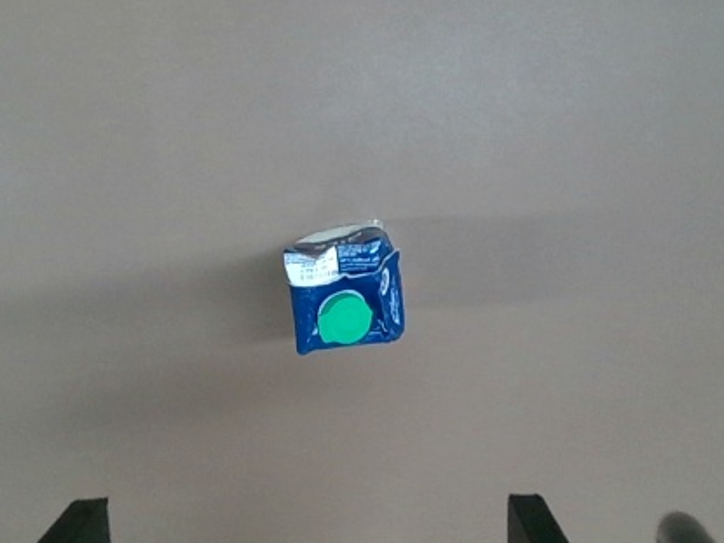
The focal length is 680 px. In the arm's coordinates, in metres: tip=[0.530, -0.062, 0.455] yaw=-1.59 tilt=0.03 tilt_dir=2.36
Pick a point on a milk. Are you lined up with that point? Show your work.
Milk: pixel (346, 301)
Going straight down, the gripper lands at: (338, 303)
Gap right in the picture ≈ 0.004 m
Gap up in the picture ≈ 0.001 m
Picture right, in the arm's axes = (cos(yaw), sin(yaw)) = (cos(-1.59), sin(-1.59)) = (-0.019, -1.000)
Picture up, in the arm's axes = (-sin(yaw), cos(yaw)) = (1.000, -0.019)
Move = gap right × picture right + gap up × picture up = 0.004 × (-0.019, -1.000) + 0.001 × (1.000, -0.019) = (0.001, -0.004) m
Goal = tip + move = (0.530, -0.062) + (0.001, -0.004) = (0.531, -0.066) m
Length of the move = √(0.001² + (-0.004)²) = 0.004 m
Lined up (within 0.02 m)? 0.004 < 0.02, so yes
